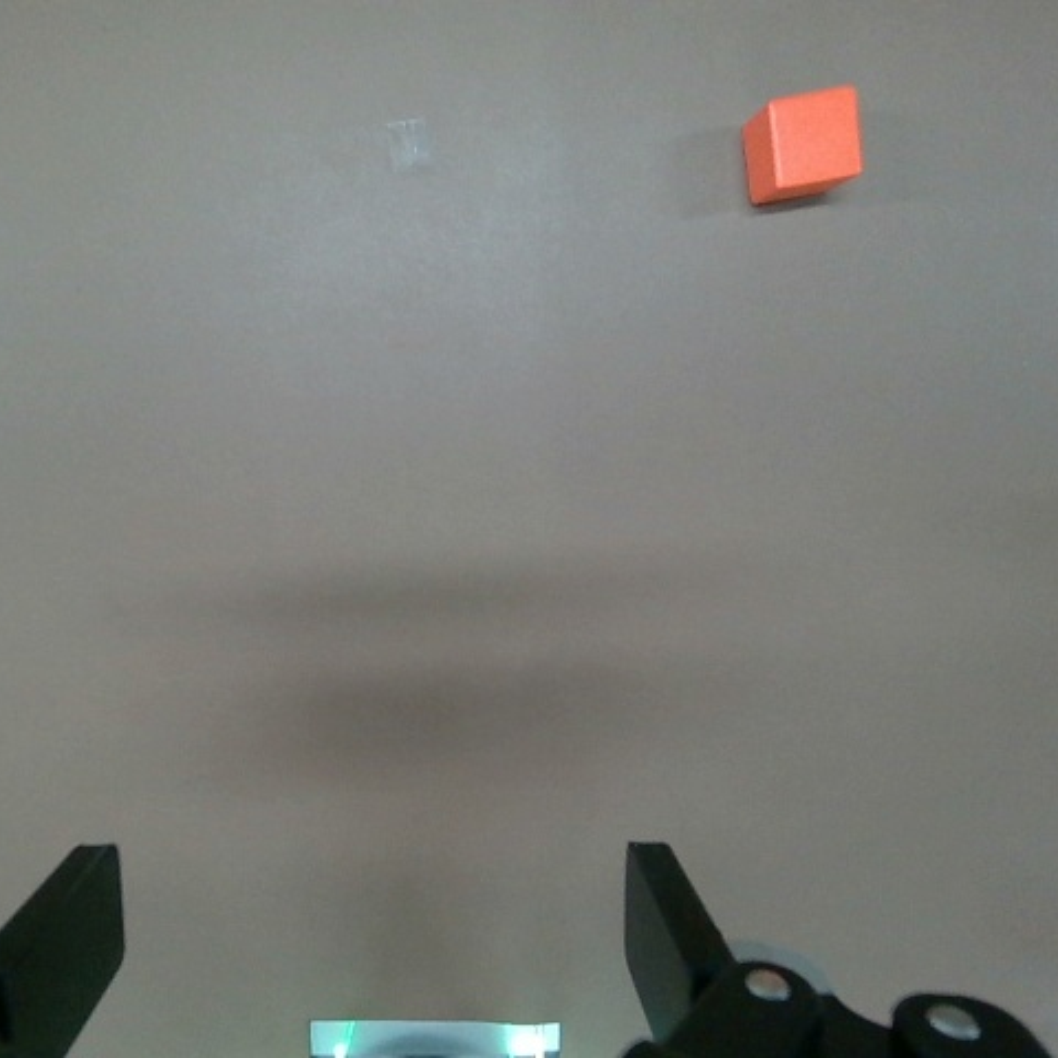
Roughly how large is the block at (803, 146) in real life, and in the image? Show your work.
Physical span: about 5.5 cm
Endpoints: (794, 96), (812, 194)
Span in pixels = sqrt((812 - 794)^2 + (194 - 96)^2) = 100 px
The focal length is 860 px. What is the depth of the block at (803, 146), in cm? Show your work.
Depth = focal length * physical span / span in pixels = 860 * 5.5 / 100 = 47.3 cm
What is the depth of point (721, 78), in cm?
52.4
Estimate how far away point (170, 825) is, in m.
0.633
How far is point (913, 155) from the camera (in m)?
0.528
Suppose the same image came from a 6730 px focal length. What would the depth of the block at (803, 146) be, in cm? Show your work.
Depth = focal length * physical span / span in pixels = 6730 * 5.5 / 100 = 370.1 cm
